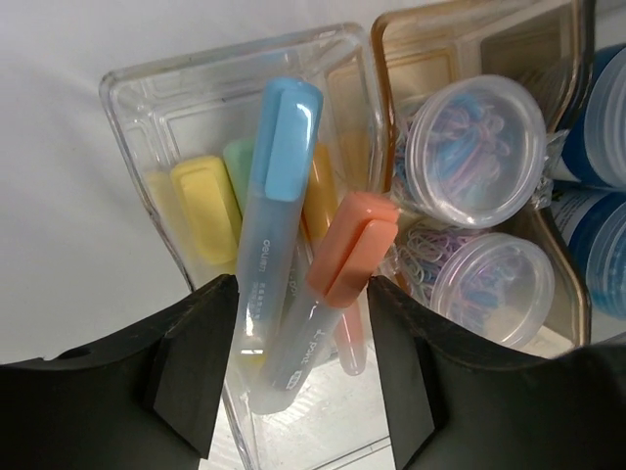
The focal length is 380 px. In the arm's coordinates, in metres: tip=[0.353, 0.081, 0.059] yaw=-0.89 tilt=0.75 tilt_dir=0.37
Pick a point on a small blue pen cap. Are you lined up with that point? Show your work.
Small blue pen cap: pixel (291, 102)
Where the gripper would land if lowered vertically: (293, 273)
Error right in the picture ~ -0.003 m
Error up in the picture ~ 0.066 m
Picture right, in the arm's axes = (cos(yaw), sin(yaw)) = (cos(-0.89), sin(-0.89)) = (0.629, -0.777)
Picture up, in the arm's axes = (-sin(yaw), cos(yaw)) = (0.777, 0.629)
Move = error right * picture right + error up * picture up = -0.003 * (0.629, -0.777) + 0.066 * (0.777, 0.629) = (0.049, 0.044) m
Target = tip + move = (0.353, 0.081) + (0.049, 0.044) = (0.402, 0.125) m
Distance to move = sqrt(0.049**2 + 0.044**2) = 0.066 m
Lined up (within 0.02 m)? 0.066 >= 0.02, so no
